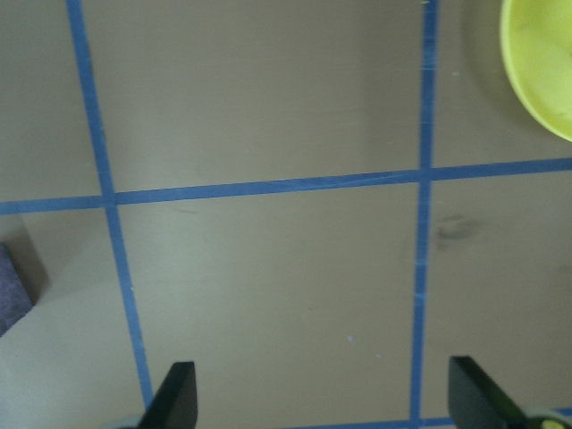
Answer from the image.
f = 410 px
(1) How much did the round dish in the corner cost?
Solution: The photo can't tell me what the dish cost.
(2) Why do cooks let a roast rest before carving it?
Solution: Resting helps the meat hold on to its juices when it is sliced.
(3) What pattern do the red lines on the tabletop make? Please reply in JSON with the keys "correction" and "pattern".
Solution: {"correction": "The lines are blue, not red.", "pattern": "grid"}
(4) What's the camera depth reading for the block at (12, 296)?
Solution: Approximately 32.9 cm.
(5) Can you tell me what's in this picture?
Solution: It shows a plain tabletop marked with a grid of blue lines, with part of a round yellow dish at the top right, a greyish-purple block at the left edge and dark gripper fingertips at the bottom.
(6) What's farther from the viewpoint: the yellow plate at (542, 66) or point (146, 379)?
Solution: Point (146, 379) is further.
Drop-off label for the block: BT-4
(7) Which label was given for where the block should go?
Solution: The block should go to BT-4.
